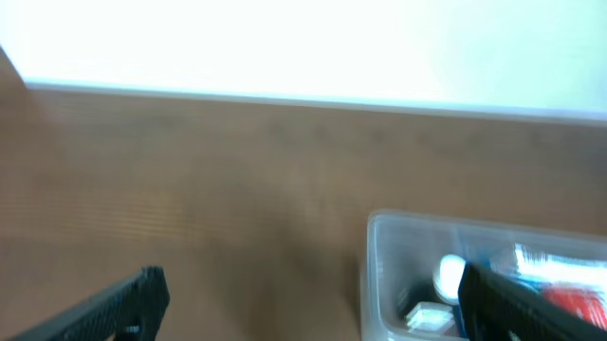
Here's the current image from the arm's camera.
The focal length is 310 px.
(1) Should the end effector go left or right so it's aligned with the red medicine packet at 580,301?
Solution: For the red medicine packet at 580,301, it's right.
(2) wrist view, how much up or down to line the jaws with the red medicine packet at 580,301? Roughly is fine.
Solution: Shift 19 cm down to line up.
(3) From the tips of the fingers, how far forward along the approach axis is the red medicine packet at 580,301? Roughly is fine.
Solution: About 16 cm, forward only.
